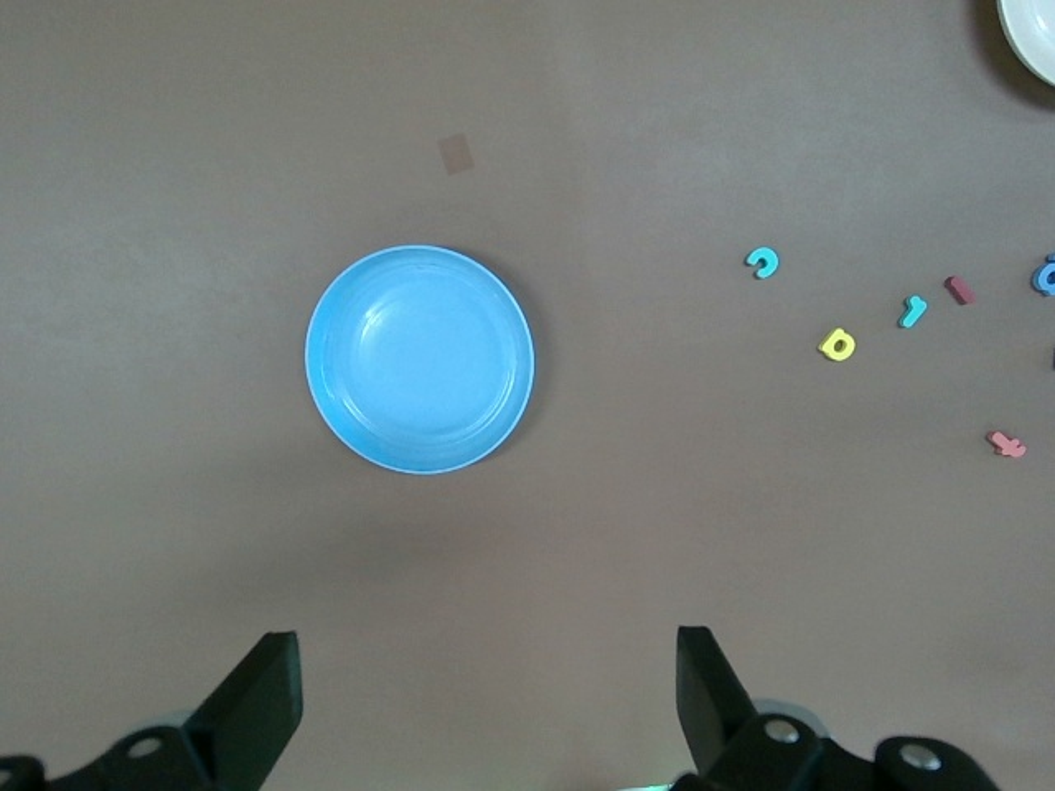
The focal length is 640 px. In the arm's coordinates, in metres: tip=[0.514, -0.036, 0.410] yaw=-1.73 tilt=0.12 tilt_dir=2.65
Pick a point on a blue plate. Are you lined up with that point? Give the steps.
Blue plate: at (419, 355)
Spot straight below the gripper: (538, 379)
Error right in the image ≈ -0.105 m
Error up in the image ≈ 0.026 m
Image right, in the arm's axes = (cos(yaw), sin(yaw)) = (cos(-1.73), sin(-1.73)) = (-0.159, -0.987)
Image up, in the arm's axes = (-sin(yaw), cos(yaw)) = (0.987, -0.159)
Move = error right · image right + error up · image up = -0.105 · (-0.159, -0.987) + 0.026 · (0.987, -0.159) = (0.042, 0.100) m
Target = tip + move = (0.514, -0.036) + (0.042, 0.100) = (0.556, 0.064) m
Distance to move = √(0.042² + 0.100²) = 0.108 m
Lined up (within 0.02 m)? 0.108 ≥ 0.02, so no
